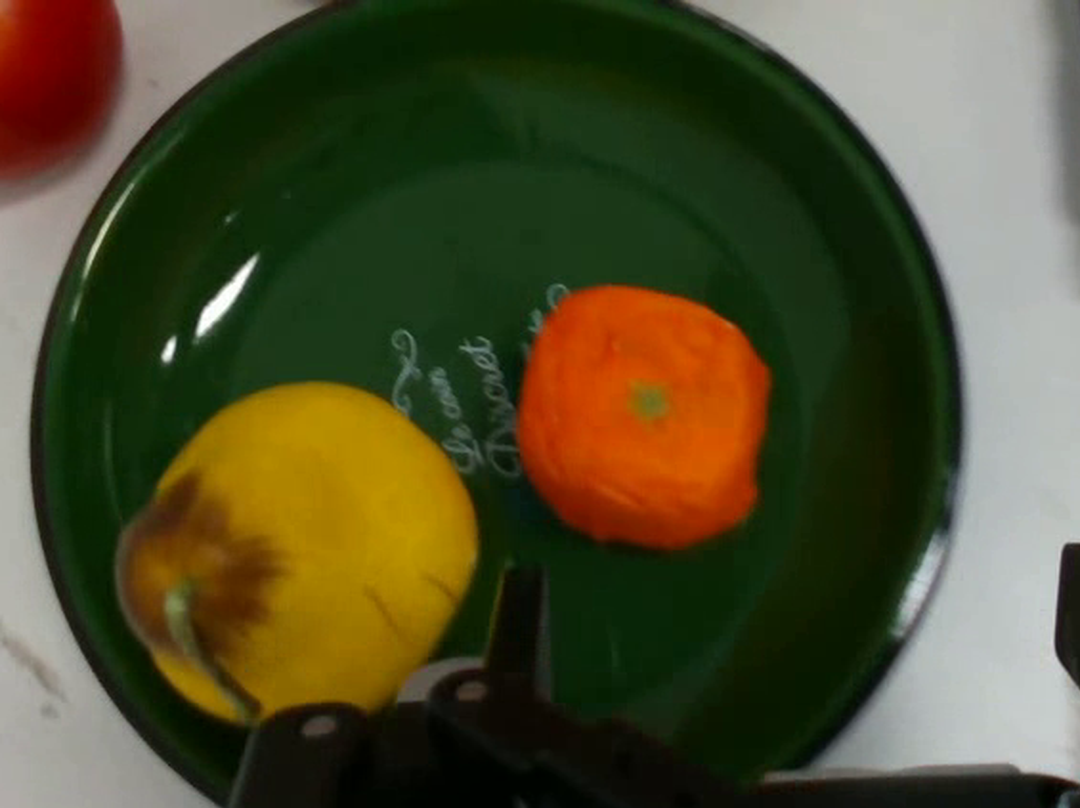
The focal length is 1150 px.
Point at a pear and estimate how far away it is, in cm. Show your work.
Position in the image: (308, 547)
Edges: (187, 701), (410, 422)
Size in pixels = √((410 − 187)² + (701 − 422)²) = 357 px
Physical size ≈ 7.4 cm
Depth = focal length × physical size ÷ size in pixels = 1150 × 7.4 ÷ 357 = 23.8 cm
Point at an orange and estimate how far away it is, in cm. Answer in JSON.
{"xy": [645, 413], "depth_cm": 25.0}
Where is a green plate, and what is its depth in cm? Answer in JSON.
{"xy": [574, 174], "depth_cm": 30.9}
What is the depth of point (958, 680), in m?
0.280
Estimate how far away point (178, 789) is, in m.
0.283
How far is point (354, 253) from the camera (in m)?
0.308
